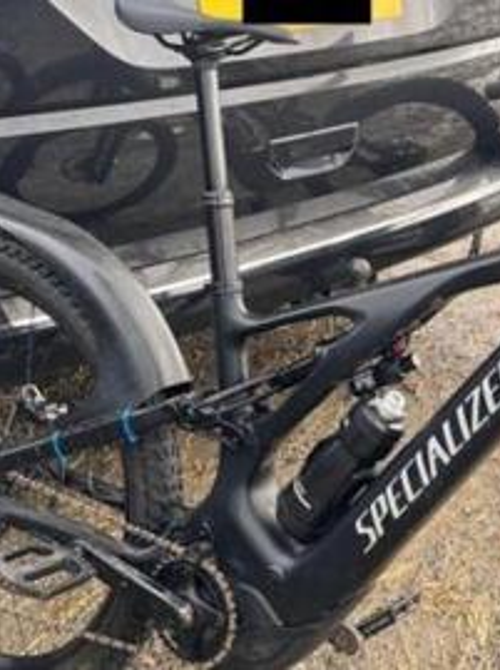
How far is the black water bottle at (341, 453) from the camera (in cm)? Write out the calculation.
Edges: (405, 394), (282, 529)
Real size ≈ 31.4 cm
Size in pixels = sqrt((405 - 282)^2 + (529 - 394)^2) = 183 px
Focal length ≈ 1160 px
Distance from the camera = focal length * real size / size in pixels = 1160 * 31.4 / 183 = 199.0 cm
